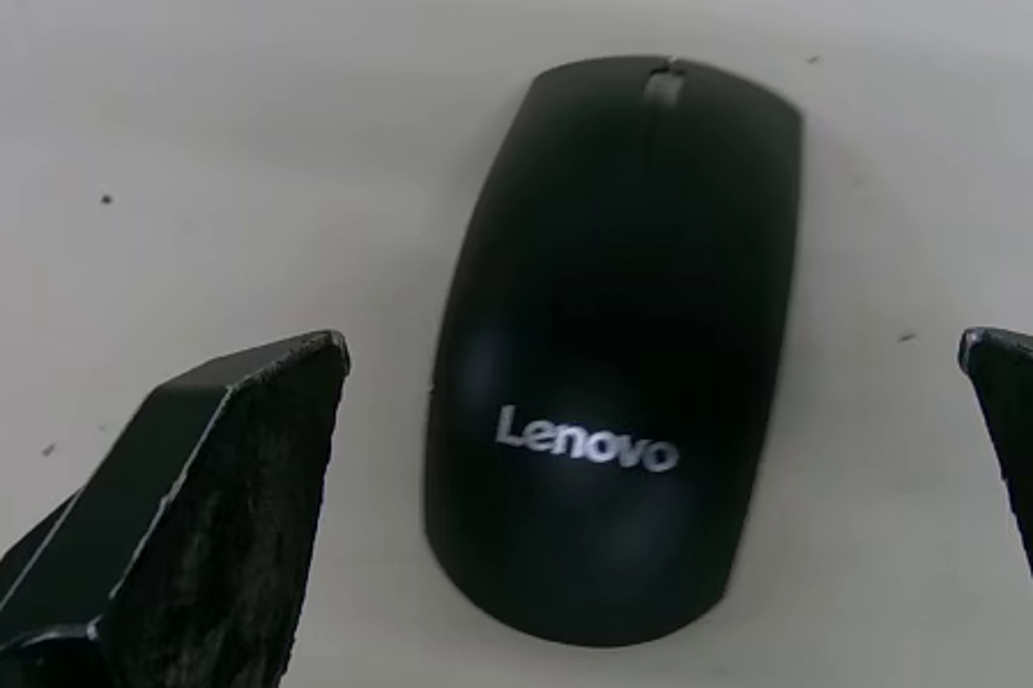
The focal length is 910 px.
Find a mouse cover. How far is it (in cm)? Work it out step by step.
Location: (617, 378)
Endpoints: (441, 317), (776, 380)
Apparent size = sqrt((776 - 441)^2 + (380 - 317)^2) = 341 px
True size: about 5.3 cm
Distance from the camera = focal length * true size / apparent size = 910 * 5.3 / 341 = 14.1 cm
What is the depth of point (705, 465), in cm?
12.8
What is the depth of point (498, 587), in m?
0.13
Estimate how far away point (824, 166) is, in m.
0.17
